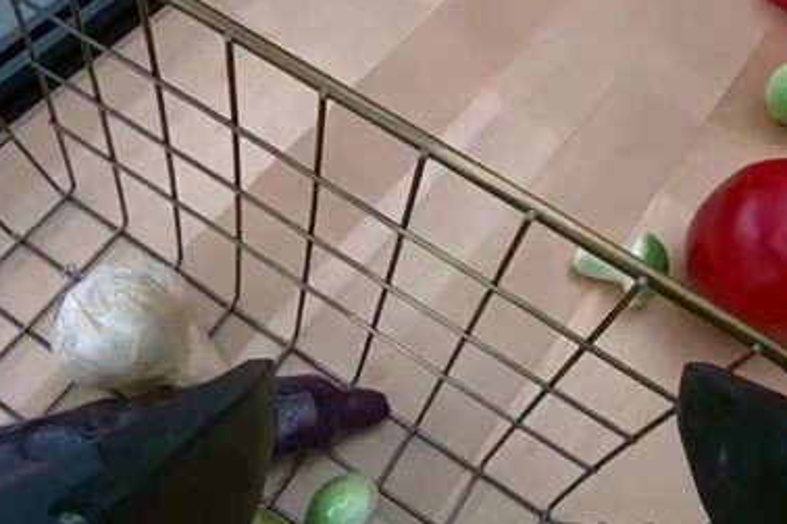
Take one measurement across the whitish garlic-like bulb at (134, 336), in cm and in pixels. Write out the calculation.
Real size: about 4.2 cm
Edge pixels: (122, 264), (143, 387)
Size in pixels = sqrt((143 - 122)^2 + (387 - 264)^2) = 125 px
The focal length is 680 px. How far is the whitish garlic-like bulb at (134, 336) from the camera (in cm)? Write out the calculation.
Depth = focal length * real size / size in pixels = 680 * 4.2 / 125 = 22.8 cm
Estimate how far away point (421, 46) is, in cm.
32.9
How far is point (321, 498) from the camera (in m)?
0.219
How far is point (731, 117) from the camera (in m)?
0.330
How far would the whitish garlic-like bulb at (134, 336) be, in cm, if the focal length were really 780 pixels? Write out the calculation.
Depth = focal length * real size / size in pixels = 780 * 4.2 / 125 = 26.2 cm
